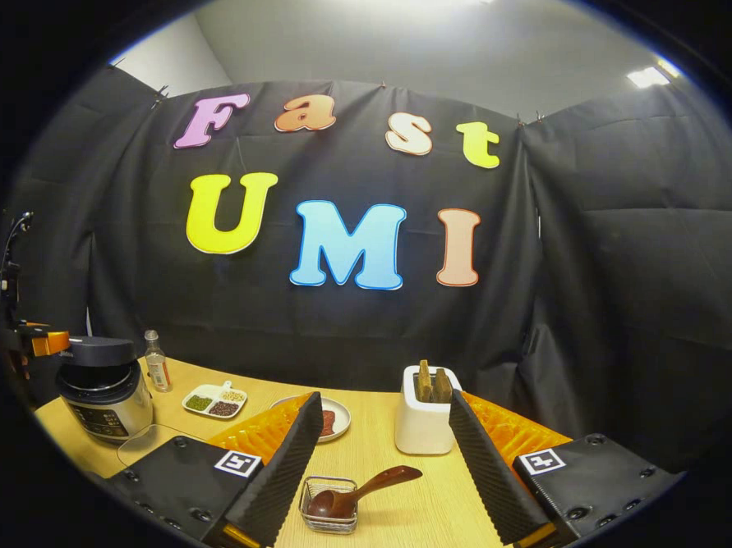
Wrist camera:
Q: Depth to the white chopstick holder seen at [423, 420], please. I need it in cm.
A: 40.1 cm
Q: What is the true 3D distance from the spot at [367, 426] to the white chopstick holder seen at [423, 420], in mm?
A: 197 mm
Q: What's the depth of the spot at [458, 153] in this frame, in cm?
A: 89.8 cm
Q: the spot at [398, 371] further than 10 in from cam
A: yes
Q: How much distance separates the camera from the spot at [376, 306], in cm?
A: 83.0 cm
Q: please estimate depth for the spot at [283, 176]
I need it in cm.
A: 80.8 cm
